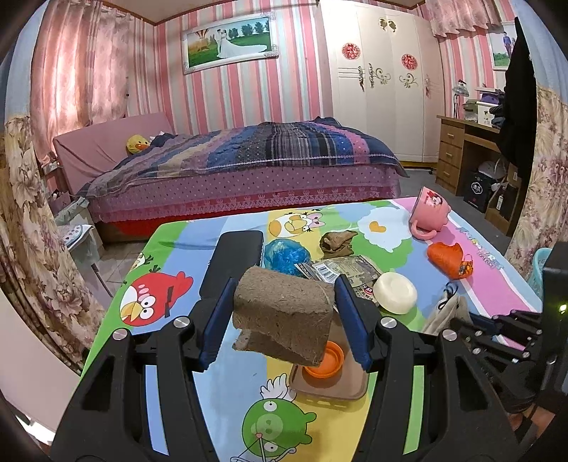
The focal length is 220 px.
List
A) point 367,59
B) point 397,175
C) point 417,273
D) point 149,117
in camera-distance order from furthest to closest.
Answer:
1. point 149,117
2. point 367,59
3. point 397,175
4. point 417,273

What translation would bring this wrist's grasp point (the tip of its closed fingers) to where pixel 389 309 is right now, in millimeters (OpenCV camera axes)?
(121, 60, 88)

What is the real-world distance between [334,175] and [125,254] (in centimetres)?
146.3

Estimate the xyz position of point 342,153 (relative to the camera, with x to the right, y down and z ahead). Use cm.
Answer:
(28.8, -36.1, 102.9)

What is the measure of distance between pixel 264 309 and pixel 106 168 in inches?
84.81

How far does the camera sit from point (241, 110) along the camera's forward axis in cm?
266.4

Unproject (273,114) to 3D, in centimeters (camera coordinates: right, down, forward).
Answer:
(-14.9, -151.1, 269.9)

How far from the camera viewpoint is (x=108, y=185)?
1.106 metres

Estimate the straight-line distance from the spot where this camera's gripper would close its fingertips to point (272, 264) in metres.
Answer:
0.152

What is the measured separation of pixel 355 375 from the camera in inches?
6.71

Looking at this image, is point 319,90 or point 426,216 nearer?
point 426,216

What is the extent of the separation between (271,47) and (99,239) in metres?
2.924

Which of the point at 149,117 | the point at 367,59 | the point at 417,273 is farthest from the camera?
the point at 149,117

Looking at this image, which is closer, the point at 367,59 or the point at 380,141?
the point at 380,141

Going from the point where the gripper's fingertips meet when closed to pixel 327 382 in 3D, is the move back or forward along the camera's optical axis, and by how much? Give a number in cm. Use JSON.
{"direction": "forward", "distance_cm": 3.7}

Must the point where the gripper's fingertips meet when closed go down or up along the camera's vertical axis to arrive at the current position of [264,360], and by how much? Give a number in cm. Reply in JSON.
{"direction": "down", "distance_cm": 10.7}

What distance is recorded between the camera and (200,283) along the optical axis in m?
0.308

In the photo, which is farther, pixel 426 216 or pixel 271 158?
pixel 271 158

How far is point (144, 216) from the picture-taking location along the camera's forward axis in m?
1.176

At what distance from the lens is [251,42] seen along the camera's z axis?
214.0 centimetres

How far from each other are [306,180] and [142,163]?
1.190 meters

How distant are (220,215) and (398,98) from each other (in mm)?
2371

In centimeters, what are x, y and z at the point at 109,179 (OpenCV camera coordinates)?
(-120.7, -32.1, 113.6)

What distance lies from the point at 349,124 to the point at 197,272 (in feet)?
7.855

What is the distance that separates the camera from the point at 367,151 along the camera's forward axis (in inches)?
40.15

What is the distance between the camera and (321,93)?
254.0 centimetres

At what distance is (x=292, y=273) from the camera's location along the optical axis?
268 mm
